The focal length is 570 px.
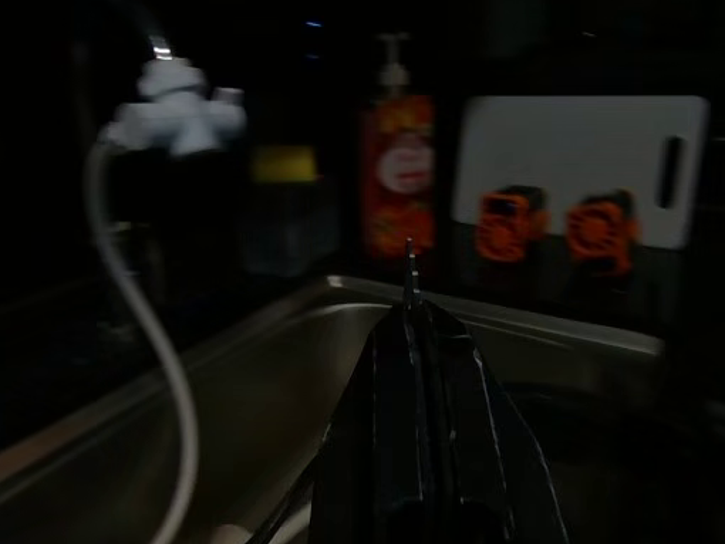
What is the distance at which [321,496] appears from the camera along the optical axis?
0.069 meters

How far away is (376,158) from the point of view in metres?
0.694

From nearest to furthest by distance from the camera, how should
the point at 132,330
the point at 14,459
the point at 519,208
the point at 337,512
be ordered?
the point at 337,512, the point at 14,459, the point at 132,330, the point at 519,208

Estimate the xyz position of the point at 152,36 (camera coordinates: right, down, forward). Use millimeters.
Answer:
(-135, -152, 360)

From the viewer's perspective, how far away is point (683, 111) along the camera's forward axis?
67.5 centimetres

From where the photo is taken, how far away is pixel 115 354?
0.522 metres

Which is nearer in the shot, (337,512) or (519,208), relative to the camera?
(337,512)

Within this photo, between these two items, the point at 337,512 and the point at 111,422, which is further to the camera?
the point at 111,422

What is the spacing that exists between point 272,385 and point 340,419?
22.56 inches

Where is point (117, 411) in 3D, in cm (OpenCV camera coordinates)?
(-20.9, 11.9, 48.6)

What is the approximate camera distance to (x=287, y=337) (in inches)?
25.42

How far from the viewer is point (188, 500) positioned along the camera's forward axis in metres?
0.515

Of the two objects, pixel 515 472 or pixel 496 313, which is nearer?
pixel 515 472

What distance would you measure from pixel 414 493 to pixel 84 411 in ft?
1.554

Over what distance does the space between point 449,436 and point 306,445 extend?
0.643 metres

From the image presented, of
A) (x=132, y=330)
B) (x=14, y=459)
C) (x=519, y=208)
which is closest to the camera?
(x=14, y=459)

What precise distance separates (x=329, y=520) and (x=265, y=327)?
1.873 ft

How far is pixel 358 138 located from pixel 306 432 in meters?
0.373

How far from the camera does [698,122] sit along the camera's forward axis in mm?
667

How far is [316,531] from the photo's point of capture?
0.065 m

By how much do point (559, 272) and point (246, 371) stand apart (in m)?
0.381

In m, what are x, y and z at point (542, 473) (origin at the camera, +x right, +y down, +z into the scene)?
(0.021, 0.024, 0.068)

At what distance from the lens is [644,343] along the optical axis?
1.785 feet
